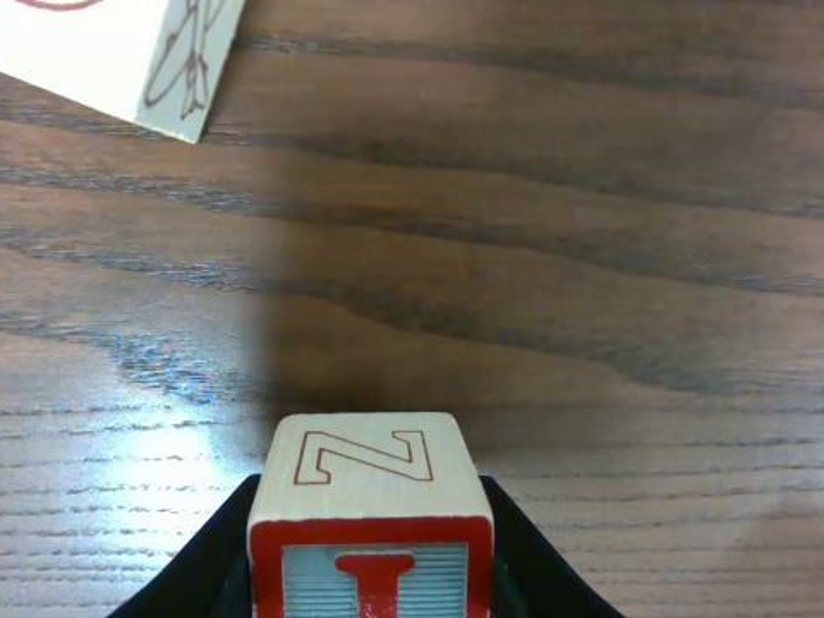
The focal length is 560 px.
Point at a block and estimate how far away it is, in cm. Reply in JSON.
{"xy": [371, 514], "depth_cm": 6.5}
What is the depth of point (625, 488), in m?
0.11
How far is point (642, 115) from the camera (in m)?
0.10
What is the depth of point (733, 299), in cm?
10.1
